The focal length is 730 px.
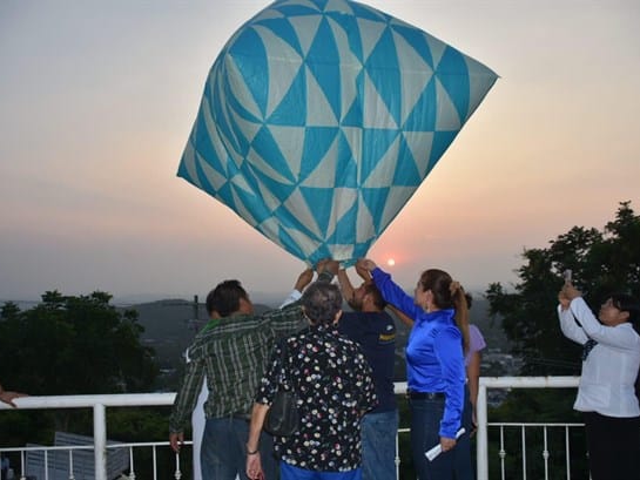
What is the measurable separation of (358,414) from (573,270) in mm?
15132

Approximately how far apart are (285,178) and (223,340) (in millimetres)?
1171

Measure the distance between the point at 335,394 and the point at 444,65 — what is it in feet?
7.71

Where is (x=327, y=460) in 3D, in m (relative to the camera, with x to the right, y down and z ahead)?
(0.02, 0.72, 2.38)

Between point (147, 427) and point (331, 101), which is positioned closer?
point (331, 101)

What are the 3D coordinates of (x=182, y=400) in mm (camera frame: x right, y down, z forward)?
(-546, 640, 2922)

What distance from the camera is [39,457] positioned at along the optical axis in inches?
603

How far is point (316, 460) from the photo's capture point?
2.38 metres

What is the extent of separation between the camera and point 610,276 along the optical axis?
15.8 m

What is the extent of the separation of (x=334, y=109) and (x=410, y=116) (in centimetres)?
45

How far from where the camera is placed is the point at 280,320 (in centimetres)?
291

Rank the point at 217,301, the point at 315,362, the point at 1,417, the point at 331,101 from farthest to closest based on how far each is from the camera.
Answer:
1. the point at 1,417
2. the point at 331,101
3. the point at 217,301
4. the point at 315,362

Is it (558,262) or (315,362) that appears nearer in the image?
(315,362)

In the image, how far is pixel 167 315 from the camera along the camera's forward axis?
23911mm

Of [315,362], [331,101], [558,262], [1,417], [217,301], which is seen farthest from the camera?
[1,417]

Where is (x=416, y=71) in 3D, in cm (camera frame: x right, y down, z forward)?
(52, -91, 395)

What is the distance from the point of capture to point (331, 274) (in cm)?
353

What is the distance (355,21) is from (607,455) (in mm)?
2480

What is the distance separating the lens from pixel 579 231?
17.4 m

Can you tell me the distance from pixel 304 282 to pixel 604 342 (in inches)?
53.7

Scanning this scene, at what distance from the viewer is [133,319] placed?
2543 cm

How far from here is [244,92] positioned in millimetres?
3648
